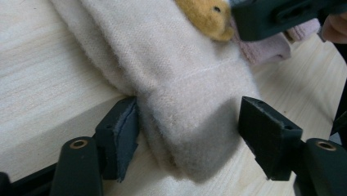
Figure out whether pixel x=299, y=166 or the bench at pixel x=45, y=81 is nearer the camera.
pixel x=299, y=166
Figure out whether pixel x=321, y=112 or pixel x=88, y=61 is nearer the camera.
pixel x=88, y=61
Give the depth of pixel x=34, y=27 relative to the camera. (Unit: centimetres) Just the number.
9.9
